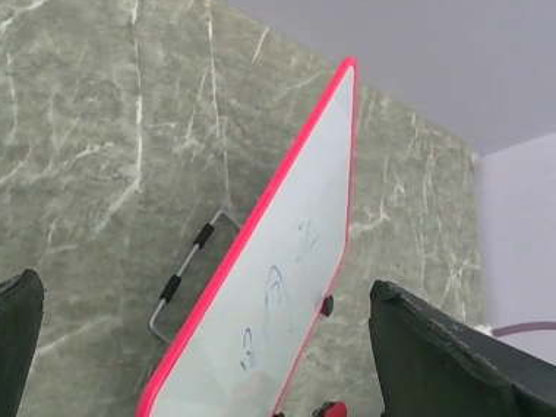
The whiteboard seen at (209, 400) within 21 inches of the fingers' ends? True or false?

true

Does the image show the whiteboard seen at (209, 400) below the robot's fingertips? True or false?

true

